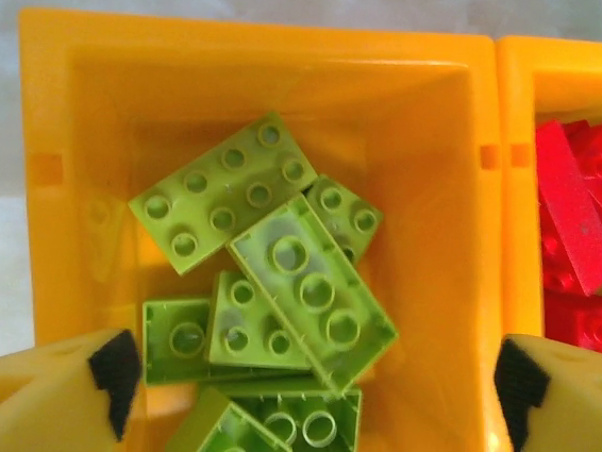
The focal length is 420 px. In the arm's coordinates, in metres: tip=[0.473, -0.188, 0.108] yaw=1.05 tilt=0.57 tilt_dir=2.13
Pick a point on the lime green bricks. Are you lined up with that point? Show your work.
Lime green bricks: pixel (285, 261)
Going straight down, the gripper lands at: (272, 308)
Error right in the picture ≈ 0.005 m
Error up in the picture ≈ 0.016 m
Picture right, in the arm's axes = (cos(yaw), sin(yaw)) = (cos(1.05), sin(1.05)) = (0.498, 0.867)
Picture up, in the arm's axes = (-sin(yaw), cos(yaw)) = (-0.867, 0.498)
Move = error right × picture right + error up × picture up = 0.005 × (0.498, 0.867) + 0.016 × (-0.867, 0.498) = (-0.011, 0.012) m
New position = tip + move = (0.473, -0.188) + (-0.011, 0.012) = (0.462, -0.176) m
Distance to move = √((-0.011)² + 0.012²) = 0.016 m
Lined up (within 0.02 m)? 0.016 < 0.02, so yes
